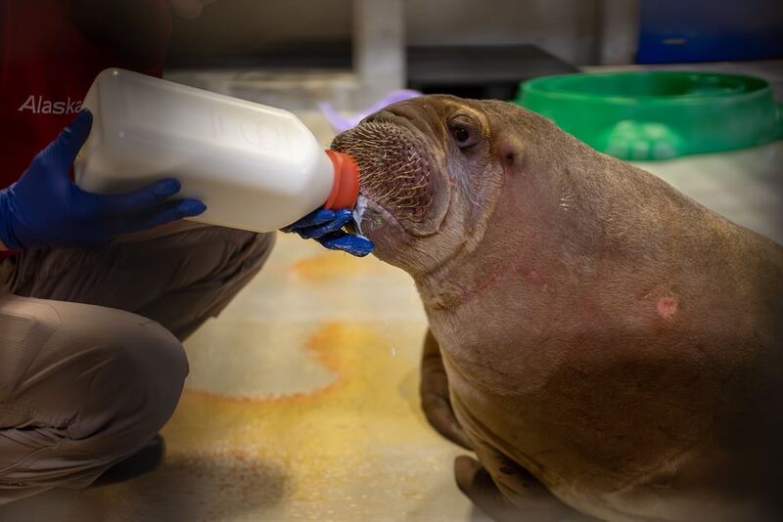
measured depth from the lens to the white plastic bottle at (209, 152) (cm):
121
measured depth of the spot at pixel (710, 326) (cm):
144
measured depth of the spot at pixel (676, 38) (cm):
130
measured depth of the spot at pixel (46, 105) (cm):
123
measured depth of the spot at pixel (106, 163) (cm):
119
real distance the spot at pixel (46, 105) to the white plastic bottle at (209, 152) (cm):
17
